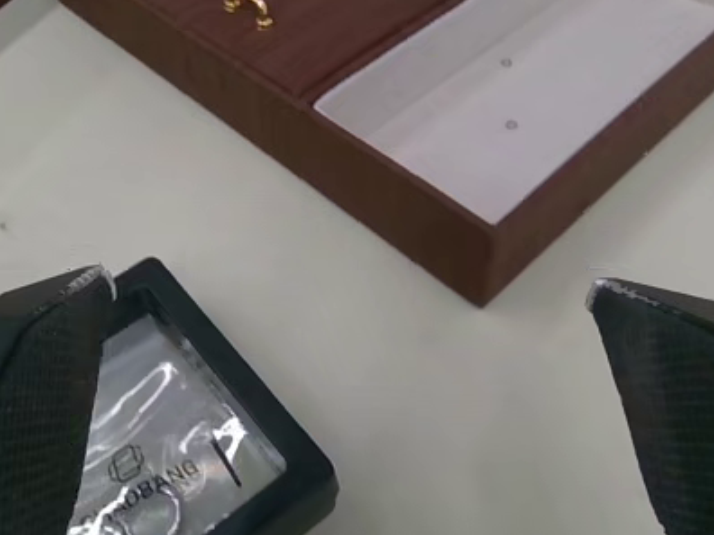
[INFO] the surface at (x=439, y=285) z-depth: 0.177 m
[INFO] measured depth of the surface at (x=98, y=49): 0.244 m
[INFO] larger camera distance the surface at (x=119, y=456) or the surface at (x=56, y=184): The surface at (x=56, y=184)
